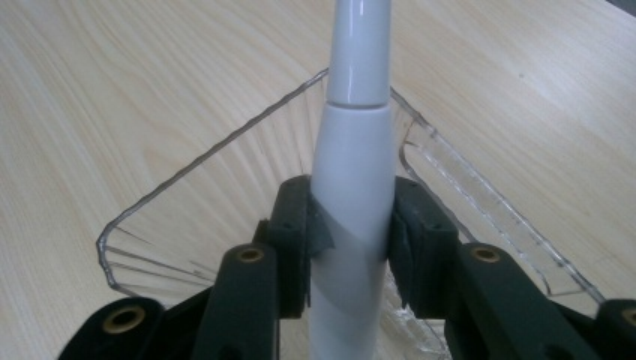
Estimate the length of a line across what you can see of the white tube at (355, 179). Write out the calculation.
Physical size ~ 2.1 cm
Endpoints: (312, 177), (393, 182)
Size in pixels = sqrt((393 - 312)**2 + (182 - 177)**2) = 81 px
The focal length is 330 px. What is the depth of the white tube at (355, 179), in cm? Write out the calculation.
Distance from the camera = focal length * physical size / size in pixels = 330 * 2.1 / 81 = 8.6 cm
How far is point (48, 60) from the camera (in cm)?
25.6
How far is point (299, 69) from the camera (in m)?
0.241
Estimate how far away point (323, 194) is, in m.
0.086
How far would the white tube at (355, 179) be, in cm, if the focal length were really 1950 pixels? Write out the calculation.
Distance from the camera = focal length * physical size / size in pixels = 1950 * 2.1 / 81 = 50.6 cm
